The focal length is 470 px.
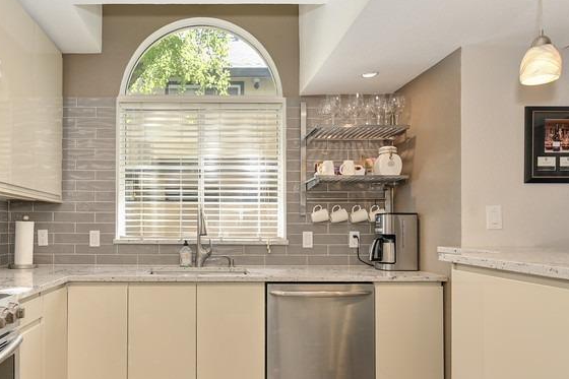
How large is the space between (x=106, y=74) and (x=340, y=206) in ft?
6.31

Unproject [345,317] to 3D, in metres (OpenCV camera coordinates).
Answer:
(0.33, 0.74, 2.77)

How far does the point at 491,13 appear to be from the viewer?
7.90 ft

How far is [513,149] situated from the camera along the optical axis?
9.32ft

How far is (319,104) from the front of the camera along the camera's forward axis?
3559 mm

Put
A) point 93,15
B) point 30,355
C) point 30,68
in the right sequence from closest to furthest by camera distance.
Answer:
point 30,355 < point 30,68 < point 93,15

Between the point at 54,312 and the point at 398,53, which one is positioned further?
the point at 398,53

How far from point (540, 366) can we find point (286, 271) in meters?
1.39

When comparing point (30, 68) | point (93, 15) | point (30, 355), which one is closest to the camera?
point (30, 355)

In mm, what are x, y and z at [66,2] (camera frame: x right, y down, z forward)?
(-1197, -1021, 2500)

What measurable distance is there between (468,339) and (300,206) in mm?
1391

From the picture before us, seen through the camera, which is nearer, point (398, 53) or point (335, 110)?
point (398, 53)

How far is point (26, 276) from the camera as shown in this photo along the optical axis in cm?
232

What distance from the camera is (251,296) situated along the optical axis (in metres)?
2.71

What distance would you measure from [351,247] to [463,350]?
3.59ft

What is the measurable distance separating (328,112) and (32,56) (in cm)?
193

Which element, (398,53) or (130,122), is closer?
(398,53)

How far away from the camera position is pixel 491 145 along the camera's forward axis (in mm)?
2809

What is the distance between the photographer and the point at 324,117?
354 centimetres

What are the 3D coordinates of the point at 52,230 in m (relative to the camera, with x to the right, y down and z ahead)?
(-1.65, 0.29, 3.11)

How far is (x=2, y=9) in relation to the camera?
218 centimetres

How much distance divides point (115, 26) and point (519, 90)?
8.48 feet

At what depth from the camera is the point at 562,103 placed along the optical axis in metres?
2.91
